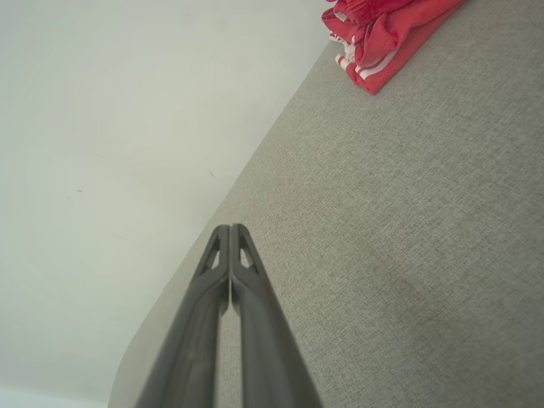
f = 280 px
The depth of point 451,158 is 18.7 cm.
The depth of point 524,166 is 15.3 cm.
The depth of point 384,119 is 25.9 cm.
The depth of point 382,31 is 26.8 cm.
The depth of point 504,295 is 13.4 cm.
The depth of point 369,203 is 22.5 cm.
